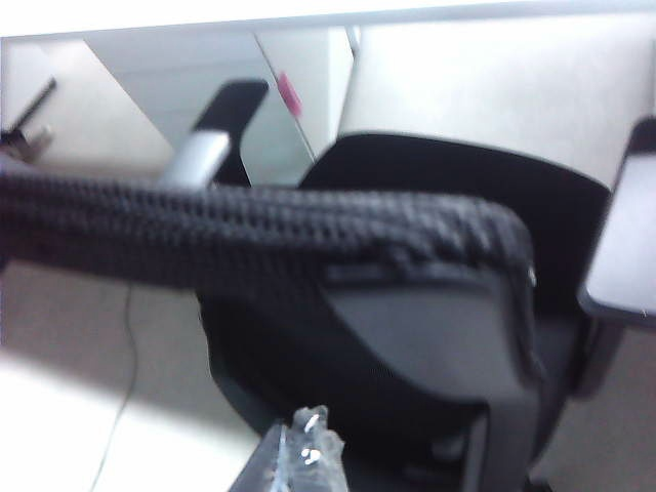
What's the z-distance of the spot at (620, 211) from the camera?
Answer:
0.46m
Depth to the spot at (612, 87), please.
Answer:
1.31m
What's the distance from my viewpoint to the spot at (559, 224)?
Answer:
0.64m
